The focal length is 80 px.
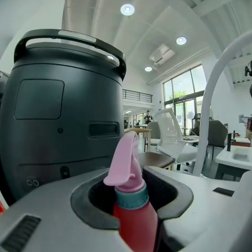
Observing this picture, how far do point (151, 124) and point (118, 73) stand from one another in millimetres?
1016

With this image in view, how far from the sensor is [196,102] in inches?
150.43

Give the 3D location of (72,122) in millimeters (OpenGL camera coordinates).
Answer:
(-166, 10, -233)

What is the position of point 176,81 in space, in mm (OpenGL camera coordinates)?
(3437, 3133, -4884)

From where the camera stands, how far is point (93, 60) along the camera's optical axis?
0.879 ft

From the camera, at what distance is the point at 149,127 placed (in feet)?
4.269

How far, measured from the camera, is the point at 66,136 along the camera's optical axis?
22.2cm

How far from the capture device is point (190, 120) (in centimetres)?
420.8

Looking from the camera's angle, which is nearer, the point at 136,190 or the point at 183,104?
the point at 136,190

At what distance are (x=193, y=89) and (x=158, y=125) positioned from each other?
16.026 feet

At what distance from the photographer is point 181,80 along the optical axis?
14.874 ft

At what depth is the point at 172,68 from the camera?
13.980 ft

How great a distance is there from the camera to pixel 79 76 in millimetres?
244

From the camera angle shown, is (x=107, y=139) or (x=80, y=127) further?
(x=107, y=139)

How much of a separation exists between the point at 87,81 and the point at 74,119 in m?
0.141

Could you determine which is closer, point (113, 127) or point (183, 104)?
point (113, 127)

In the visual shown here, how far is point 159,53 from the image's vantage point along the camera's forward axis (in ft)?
12.332

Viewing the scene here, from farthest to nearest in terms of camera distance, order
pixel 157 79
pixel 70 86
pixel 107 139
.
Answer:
1. pixel 157 79
2. pixel 107 139
3. pixel 70 86

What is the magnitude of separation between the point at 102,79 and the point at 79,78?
89mm

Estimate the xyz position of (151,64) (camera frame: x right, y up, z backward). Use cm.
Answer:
(174.4, 436.1, -492.3)

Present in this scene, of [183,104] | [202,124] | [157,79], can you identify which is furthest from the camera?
[157,79]

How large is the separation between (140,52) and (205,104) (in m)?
6.073

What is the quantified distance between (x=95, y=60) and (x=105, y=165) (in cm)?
41.2
